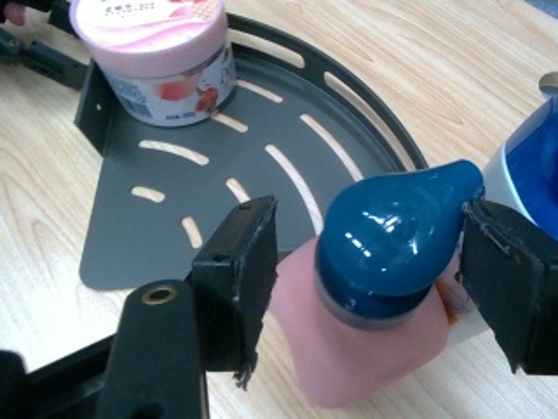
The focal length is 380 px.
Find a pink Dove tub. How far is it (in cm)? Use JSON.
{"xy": [157, 42], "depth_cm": 23.3}
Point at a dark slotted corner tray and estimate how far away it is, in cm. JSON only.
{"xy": [142, 243], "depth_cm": 24.5}
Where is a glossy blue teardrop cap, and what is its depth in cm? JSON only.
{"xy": [387, 240], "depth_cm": 9.3}
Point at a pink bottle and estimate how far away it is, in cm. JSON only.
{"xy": [356, 309], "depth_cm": 12.3}
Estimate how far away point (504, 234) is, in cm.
8.0
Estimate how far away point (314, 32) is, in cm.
35.4
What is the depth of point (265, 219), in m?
0.094
